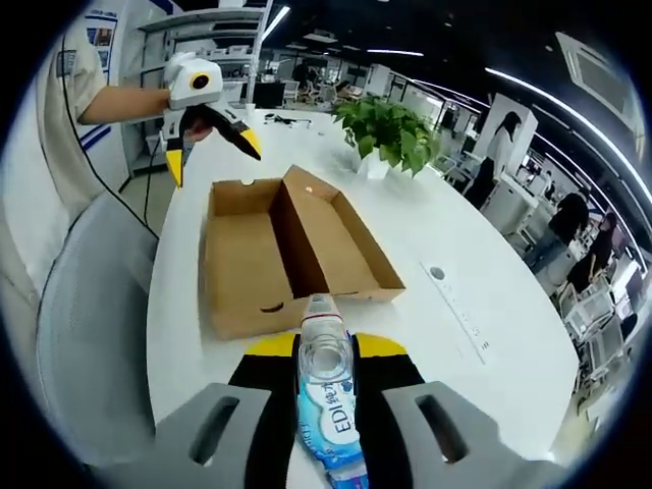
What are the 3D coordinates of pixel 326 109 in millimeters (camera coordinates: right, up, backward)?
(2, 3314, -4696)

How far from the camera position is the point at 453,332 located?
34.4 centimetres

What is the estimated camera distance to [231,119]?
0.24 m

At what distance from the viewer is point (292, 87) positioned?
4.50 meters

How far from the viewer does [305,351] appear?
3.88 inches

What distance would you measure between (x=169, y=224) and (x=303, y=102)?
5.97 meters

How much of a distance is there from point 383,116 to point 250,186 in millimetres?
432

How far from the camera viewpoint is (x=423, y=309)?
1.238 feet

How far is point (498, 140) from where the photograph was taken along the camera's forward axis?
161.0cm

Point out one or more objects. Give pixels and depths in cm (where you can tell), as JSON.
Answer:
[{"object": "grey mesh chair", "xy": [82, 336]}, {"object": "potted plant", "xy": [392, 132], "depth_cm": 58.3}, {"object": "clear plastic bottle", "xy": [323, 326]}, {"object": "white table", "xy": [479, 265], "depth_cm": 52.1}, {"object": "blue soft pack", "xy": [334, 433]}, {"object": "brown shoe box", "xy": [275, 245], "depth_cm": 42.0}]

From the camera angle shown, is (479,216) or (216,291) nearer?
(216,291)

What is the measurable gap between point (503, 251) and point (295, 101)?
5.99 meters

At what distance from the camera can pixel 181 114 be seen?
202 mm

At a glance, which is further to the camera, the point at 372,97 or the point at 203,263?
the point at 372,97

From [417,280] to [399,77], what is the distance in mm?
6658

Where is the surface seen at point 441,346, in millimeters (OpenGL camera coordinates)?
(212, -195, -319)

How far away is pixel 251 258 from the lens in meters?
0.38

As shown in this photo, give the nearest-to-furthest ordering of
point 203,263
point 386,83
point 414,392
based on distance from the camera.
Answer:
point 414,392, point 203,263, point 386,83
